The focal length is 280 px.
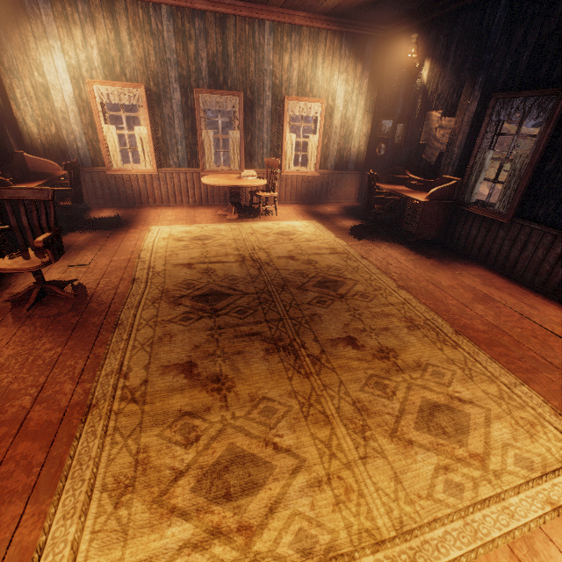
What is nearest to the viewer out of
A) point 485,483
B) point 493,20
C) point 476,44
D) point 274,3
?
point 485,483

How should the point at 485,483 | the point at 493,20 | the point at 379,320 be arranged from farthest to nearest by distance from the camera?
the point at 493,20
the point at 379,320
the point at 485,483

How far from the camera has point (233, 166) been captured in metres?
6.91

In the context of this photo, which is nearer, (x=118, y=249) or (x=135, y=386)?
(x=135, y=386)

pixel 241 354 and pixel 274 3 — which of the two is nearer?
pixel 241 354

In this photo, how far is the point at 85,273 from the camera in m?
3.80

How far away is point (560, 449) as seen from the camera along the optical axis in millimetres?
1932

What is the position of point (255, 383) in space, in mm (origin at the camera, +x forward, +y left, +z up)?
(2281, 210, -831)

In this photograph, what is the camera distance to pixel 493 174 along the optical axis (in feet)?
49.7

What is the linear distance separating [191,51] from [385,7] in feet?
12.7

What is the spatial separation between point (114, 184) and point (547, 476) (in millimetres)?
7962

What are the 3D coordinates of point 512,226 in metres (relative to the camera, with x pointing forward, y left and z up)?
(4.26, -3.51, 0.83)

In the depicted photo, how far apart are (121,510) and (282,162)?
712 centimetres

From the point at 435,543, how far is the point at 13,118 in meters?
8.42

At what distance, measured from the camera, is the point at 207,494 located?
1.59 metres

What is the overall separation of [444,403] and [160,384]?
225 centimetres

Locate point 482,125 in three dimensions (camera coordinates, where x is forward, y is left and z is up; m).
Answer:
(4.50, -3.23, 2.50)

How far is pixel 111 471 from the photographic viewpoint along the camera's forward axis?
1.66 metres

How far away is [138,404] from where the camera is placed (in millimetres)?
2055

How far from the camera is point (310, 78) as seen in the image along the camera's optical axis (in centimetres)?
651

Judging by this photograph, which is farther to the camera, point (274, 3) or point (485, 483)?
point (274, 3)

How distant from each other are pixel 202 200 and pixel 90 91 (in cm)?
290

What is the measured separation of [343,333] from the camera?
9.47ft
